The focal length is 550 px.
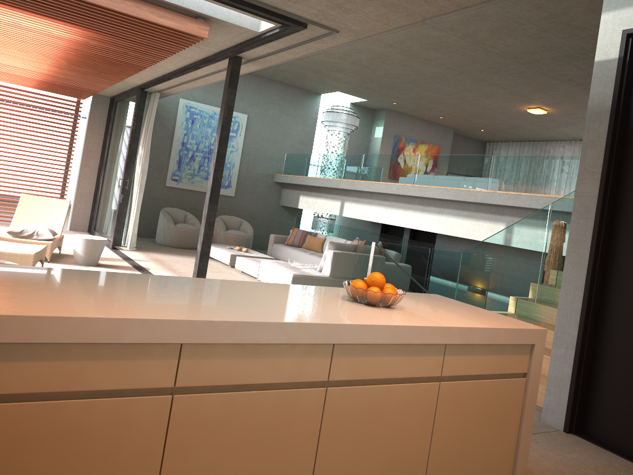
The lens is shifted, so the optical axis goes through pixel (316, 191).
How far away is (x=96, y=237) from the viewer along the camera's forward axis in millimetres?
7957

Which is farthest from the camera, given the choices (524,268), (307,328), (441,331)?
(524,268)

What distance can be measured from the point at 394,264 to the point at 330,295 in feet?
16.9

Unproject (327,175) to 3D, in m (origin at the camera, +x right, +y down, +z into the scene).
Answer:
(0.24, -0.35, 12.32)

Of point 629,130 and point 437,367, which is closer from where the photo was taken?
point 437,367

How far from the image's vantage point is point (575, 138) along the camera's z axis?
15123mm

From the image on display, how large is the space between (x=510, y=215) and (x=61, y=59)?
678 centimetres

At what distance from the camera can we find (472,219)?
870cm

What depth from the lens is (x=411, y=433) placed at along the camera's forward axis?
7.78 feet

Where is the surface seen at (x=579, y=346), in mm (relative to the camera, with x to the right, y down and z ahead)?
(1906, 1123, 3959)

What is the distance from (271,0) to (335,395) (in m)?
3.40

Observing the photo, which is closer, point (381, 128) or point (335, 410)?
point (335, 410)

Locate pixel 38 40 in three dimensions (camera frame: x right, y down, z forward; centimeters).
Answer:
(-336, -182, 659)

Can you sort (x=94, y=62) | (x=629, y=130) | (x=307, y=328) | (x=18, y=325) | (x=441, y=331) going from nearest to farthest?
(x=18, y=325)
(x=307, y=328)
(x=441, y=331)
(x=629, y=130)
(x=94, y=62)

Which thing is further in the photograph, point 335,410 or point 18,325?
point 335,410

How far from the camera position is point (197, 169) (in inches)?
510

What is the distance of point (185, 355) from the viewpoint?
5.94 feet

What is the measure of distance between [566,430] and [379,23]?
3.47 metres

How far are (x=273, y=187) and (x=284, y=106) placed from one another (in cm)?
212

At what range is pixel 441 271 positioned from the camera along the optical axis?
8.25 meters

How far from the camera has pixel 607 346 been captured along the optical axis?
3.94 meters

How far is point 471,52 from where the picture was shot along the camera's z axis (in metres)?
9.20

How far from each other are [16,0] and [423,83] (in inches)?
332
